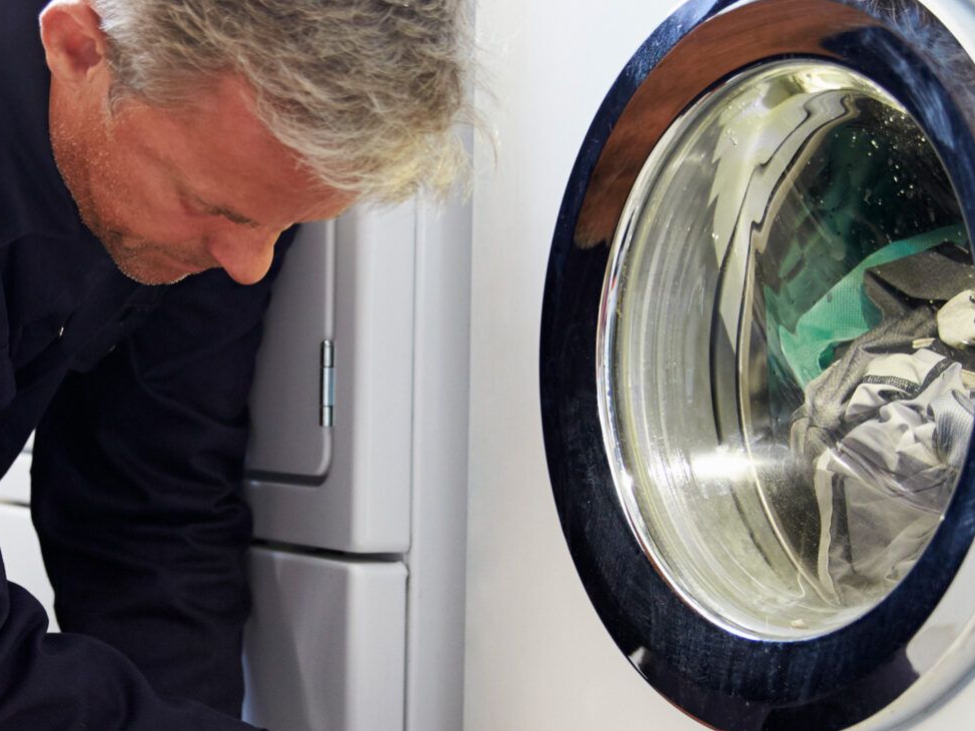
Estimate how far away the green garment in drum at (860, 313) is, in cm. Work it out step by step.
Opposite edges: (785, 362), (959, 224)
Actual size ≈ 13.5 cm
Size in the image = √((959 - 785)² + (362 - 224)²) = 222 px
Focal length ≈ 2020 px
Depth = focal length × actual size / size in the image = 2020 × 13.5 / 222 = 122.8 cm
